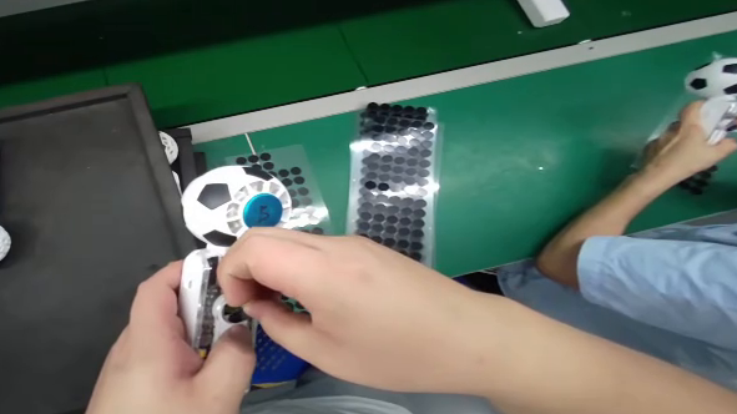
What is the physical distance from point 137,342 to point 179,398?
38 millimetres

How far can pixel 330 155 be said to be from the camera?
1.959 feet

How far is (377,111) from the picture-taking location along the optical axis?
0.63m

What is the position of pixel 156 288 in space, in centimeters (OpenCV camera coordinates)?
(-11.5, 6.1, 19.8)

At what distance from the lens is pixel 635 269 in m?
0.55

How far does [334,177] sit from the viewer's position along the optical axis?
1.938 feet

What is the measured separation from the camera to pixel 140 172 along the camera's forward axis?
358mm

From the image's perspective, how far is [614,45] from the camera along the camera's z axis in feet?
2.58

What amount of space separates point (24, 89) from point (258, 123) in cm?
40.0

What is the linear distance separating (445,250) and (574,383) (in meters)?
0.42

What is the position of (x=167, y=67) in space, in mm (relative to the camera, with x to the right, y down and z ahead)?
(-310, -294, 535)

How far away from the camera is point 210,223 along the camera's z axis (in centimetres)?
19.4

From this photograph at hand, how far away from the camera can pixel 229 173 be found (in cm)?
20.4

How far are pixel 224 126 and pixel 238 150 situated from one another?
58mm

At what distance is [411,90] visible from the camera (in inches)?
25.84

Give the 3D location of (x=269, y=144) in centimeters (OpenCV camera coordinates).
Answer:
(-14.8, -12.6, 57.1)

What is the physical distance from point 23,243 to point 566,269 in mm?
658
